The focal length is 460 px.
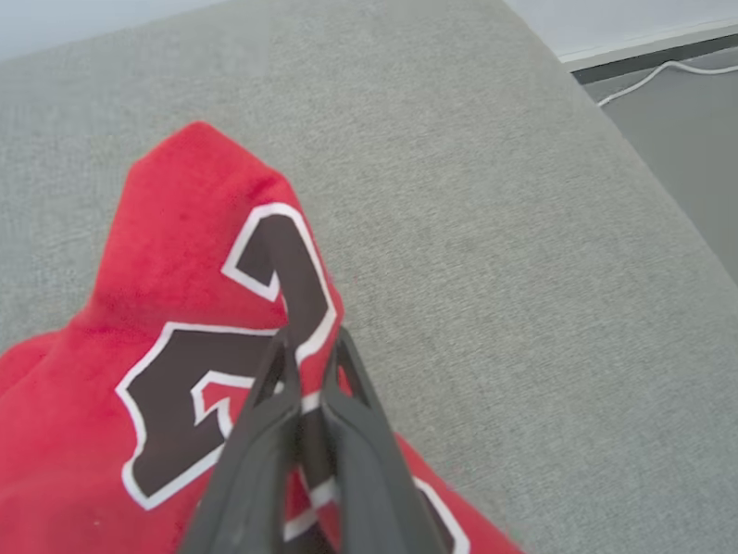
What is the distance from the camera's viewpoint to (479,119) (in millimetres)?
276

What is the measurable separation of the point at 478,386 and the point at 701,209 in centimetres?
70.9

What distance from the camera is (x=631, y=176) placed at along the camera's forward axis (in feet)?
0.92

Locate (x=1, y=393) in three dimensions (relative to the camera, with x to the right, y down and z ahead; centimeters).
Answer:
(-13.8, 4.4, 15.5)

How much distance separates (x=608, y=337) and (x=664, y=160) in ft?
2.24

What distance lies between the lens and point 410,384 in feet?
0.65

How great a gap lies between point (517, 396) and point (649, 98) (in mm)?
823

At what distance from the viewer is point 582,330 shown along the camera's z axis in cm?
22.1

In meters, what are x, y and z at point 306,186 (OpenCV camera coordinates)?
(-0.033, -0.047, 0.236)

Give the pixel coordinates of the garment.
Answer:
(14, 477)

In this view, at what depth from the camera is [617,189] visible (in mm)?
269

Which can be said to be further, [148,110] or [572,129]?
[572,129]

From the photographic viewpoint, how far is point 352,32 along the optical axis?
11.97 inches

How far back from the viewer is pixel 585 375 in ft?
0.69

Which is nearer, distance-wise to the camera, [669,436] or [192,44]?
[669,436]

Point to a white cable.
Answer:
[723, 71]

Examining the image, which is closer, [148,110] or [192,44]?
[148,110]

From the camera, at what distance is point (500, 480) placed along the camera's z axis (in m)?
0.19

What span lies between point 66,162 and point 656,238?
1.049 ft
